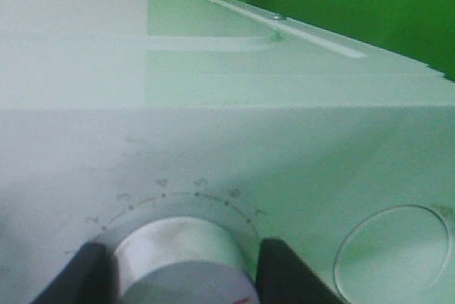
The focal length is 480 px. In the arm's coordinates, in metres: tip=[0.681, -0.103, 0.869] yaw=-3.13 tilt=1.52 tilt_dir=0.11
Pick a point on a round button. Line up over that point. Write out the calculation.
Round button: pixel (395, 253)
Where the gripper would land: (178, 283)
Error right in the picture ≈ -0.007 m, ignoring height (the point only appears right of the landing spot because of the viewpoint)
Error up in the picture ≈ 0.002 m
Picture right, in the arm's axes = (cos(yaw), sin(yaw)) = (cos(-3.13), sin(-3.13)) = (-1.000, -0.012)
Picture up, in the arm's axes = (-sin(yaw), cos(yaw)) = (0.012, -1.000)
Move = error right · picture right + error up · picture up = -0.007 · (-1.000, -0.012) + 0.002 · (0.012, -1.000) = (0.007, -0.002) m
Goal = tip + move = (0.681, -0.103) + (0.007, -0.002) = (0.688, -0.105) m
Length of the move = √(0.007² + (-0.002)²) = 0.007 m
Lined up to begin with (within 0.02 m)? 0.007 < 0.02, so yes
